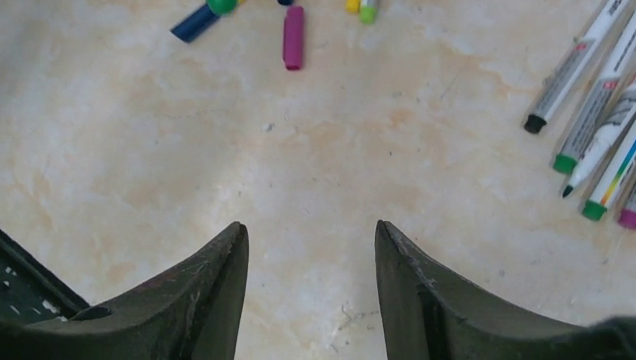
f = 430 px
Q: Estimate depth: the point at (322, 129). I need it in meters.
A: 0.271 m
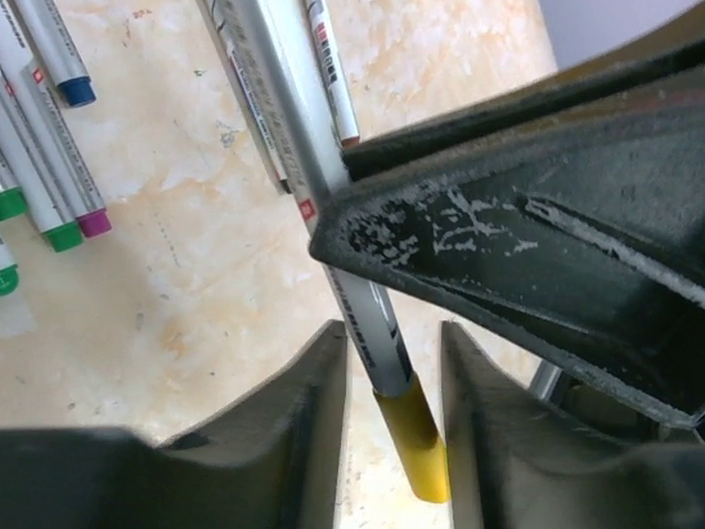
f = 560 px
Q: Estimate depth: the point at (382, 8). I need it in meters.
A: 0.342 m
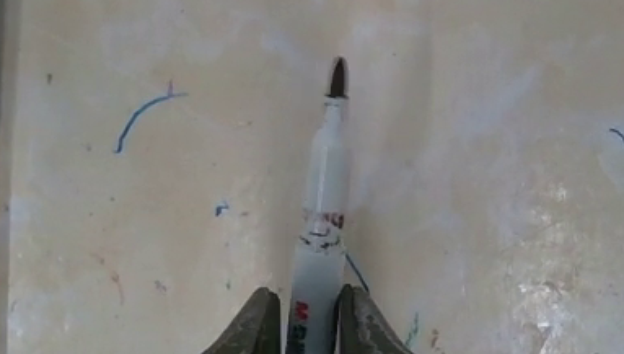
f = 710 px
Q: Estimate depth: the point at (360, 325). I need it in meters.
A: 0.117 m
